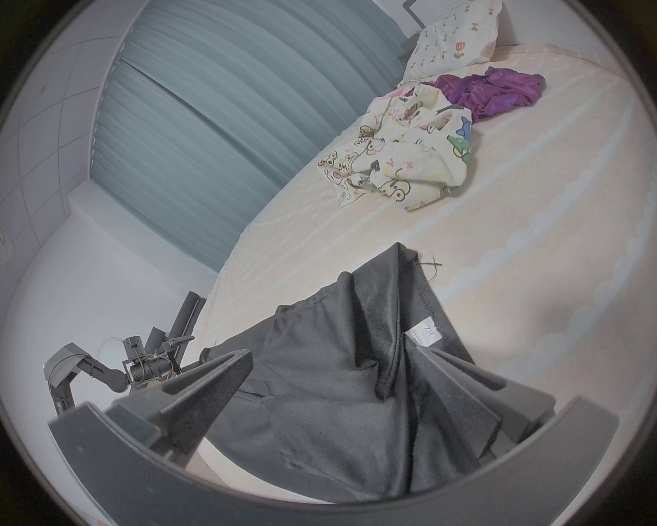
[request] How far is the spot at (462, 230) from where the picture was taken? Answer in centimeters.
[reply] 13.8 centimeters.
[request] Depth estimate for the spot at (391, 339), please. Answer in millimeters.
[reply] 122 millimeters.
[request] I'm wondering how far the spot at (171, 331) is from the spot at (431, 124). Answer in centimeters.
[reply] 253.0 centimeters.
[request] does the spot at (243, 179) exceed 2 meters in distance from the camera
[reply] No.
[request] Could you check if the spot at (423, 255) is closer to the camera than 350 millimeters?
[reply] Yes.
